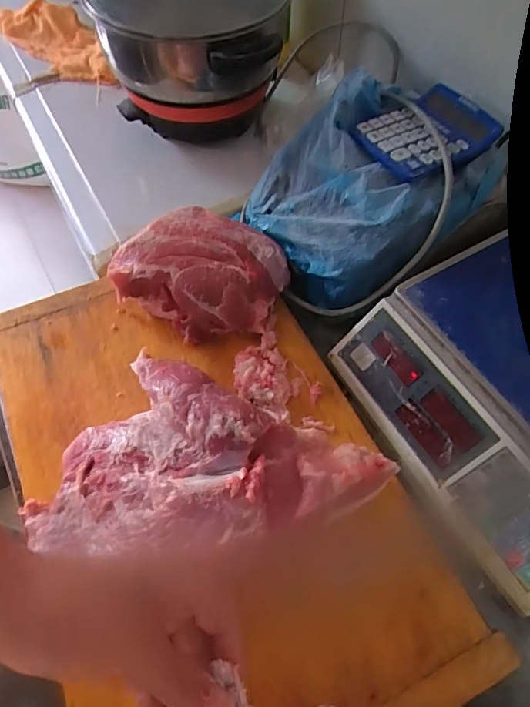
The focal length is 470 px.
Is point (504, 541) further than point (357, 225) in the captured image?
No

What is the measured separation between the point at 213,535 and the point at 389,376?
0.884 feet

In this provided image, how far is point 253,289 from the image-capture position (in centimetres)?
54.7

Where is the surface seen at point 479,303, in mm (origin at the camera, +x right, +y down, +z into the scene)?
(237, -55, 516)

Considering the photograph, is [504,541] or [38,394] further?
[38,394]

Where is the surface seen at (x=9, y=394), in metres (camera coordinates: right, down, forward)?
(-0.289, 0.047, 0.528)

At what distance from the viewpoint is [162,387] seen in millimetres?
471

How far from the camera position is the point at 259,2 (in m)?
0.824

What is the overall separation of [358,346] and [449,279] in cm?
12.7

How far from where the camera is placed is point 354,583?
1.406ft

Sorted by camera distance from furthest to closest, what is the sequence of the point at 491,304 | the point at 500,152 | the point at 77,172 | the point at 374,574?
the point at 77,172
the point at 500,152
the point at 491,304
the point at 374,574

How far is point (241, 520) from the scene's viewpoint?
0.384 m

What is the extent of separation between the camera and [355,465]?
43.8 cm

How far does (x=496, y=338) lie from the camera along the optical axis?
1.640ft

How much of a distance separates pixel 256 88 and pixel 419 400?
1.767 ft

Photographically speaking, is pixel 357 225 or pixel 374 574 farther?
pixel 357 225

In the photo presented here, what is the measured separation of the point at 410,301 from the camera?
520 millimetres

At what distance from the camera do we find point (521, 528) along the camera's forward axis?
17.39 inches

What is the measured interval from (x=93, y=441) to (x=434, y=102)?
574mm

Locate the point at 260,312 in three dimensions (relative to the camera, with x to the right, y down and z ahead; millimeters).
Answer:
(-5, -49, 552)

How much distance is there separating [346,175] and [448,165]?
0.118 m

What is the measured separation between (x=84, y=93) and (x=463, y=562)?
953 millimetres

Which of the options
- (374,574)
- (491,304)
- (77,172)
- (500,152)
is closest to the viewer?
(374,574)
